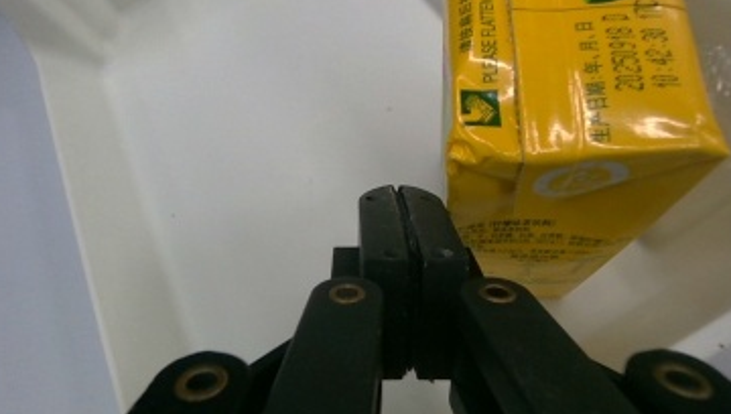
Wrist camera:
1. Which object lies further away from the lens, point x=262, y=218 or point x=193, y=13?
point x=193, y=13
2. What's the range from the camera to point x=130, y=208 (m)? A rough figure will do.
0.20 m
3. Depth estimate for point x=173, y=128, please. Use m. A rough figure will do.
0.22 m
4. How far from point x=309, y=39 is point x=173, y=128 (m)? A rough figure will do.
0.08 m
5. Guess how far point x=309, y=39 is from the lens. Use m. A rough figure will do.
0.23 m
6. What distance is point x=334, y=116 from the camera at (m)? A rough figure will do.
0.21 m
